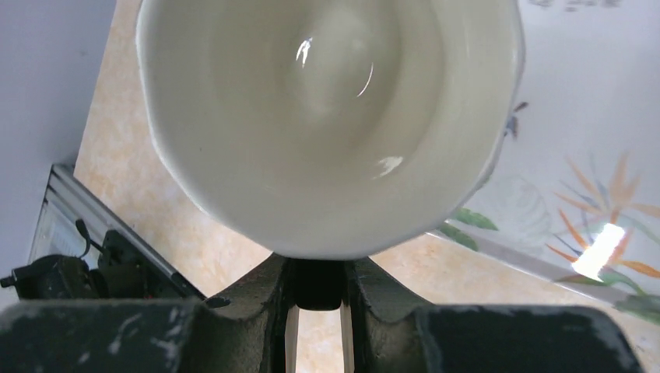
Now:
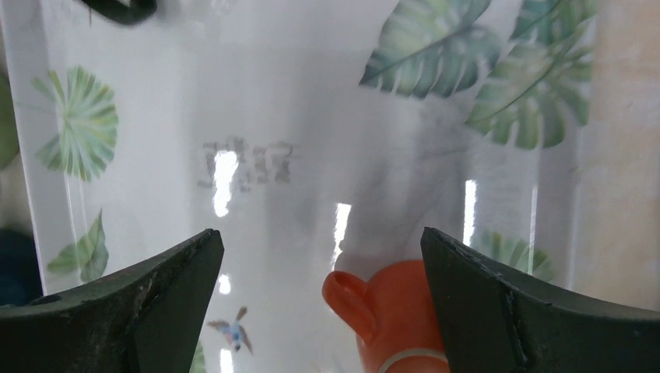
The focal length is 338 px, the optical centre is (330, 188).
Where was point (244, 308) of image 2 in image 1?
[525, 103]
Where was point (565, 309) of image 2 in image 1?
on the gripper
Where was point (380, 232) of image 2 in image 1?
out of view
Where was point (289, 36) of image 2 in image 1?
out of view
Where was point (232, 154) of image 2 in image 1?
out of view
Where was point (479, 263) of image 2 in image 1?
on the gripper
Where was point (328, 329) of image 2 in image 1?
[596, 130]
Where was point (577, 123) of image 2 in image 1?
out of view
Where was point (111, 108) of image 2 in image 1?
out of view
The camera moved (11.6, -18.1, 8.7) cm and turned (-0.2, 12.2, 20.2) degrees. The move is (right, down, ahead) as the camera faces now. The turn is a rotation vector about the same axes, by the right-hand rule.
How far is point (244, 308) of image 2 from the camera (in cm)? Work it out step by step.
In image 1: (525, 103)
Lens distortion: small
With the camera's turn undone = (525, 103) rotated by (0.2, -12.2, -20.2) degrees = (403, 63)
Shift in y = 63 - 308 = -245 px
Pixels from centre = 63 - 188 = -125 px
Depth = (focal length * move down - pixels from centre * move ahead) / shift = (338 * (-18.1) - (-125) * 8.7) / (-245) = (-6117.8 - (-1087.5)) / (-245) = -5030.3 / (-245) = 20.5 cm
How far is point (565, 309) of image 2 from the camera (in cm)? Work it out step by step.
In image 1: it moves with the camera, so can't triangulate
Depth by eye ≈ 6.4 cm
